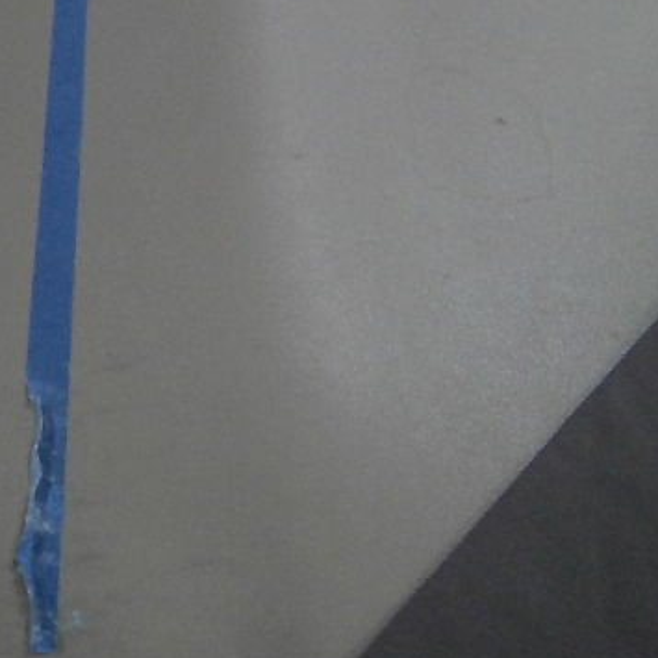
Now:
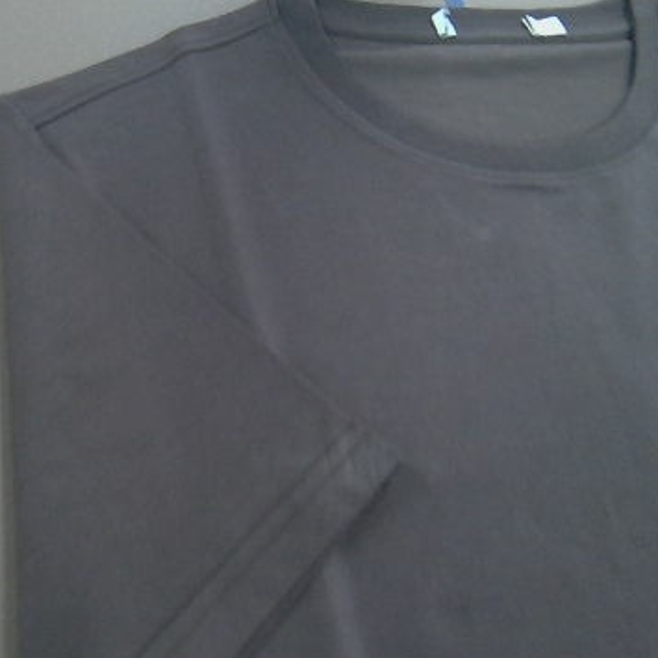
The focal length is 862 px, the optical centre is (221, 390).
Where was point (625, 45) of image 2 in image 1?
out of view
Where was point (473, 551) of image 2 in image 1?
out of view
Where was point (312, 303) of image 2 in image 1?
out of view
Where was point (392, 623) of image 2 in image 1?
out of view
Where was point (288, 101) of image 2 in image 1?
out of view
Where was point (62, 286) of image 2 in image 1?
out of view
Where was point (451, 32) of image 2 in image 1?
out of view
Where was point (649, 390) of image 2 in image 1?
out of view
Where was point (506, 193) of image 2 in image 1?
out of view
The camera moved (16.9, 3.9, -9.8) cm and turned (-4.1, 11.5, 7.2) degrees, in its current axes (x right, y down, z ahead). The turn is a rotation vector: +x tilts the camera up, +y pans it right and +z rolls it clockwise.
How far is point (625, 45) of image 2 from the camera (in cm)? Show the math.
Match in image 1: out of view, so can't triangulate
Depth by eye ≈ 42.5 cm
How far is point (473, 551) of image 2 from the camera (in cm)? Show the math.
Match in image 1: out of view, so can't triangulate
Depth by eye ≈ 30.1 cm
